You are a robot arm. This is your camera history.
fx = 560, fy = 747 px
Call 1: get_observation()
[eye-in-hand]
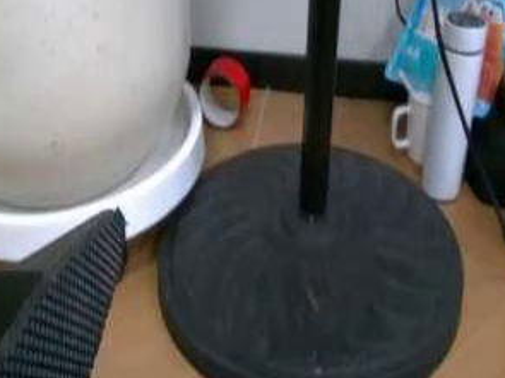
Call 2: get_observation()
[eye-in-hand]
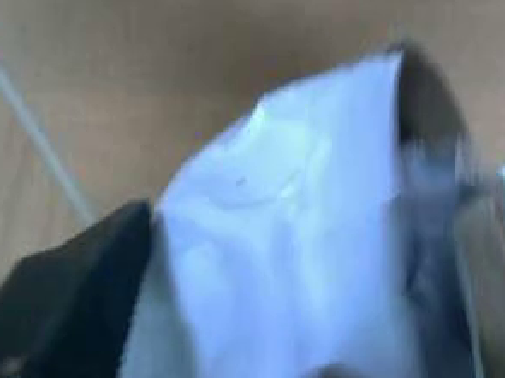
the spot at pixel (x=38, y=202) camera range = 23 centimetres.
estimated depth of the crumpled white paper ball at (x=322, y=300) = 11 centimetres.
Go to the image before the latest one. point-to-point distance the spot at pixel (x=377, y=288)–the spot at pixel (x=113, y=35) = 39 centimetres.
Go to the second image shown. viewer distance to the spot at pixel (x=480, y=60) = 22 centimetres.
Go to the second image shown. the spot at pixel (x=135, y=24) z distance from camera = 25 centimetres.
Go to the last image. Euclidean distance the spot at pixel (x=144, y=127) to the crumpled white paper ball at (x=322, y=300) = 14 centimetres.
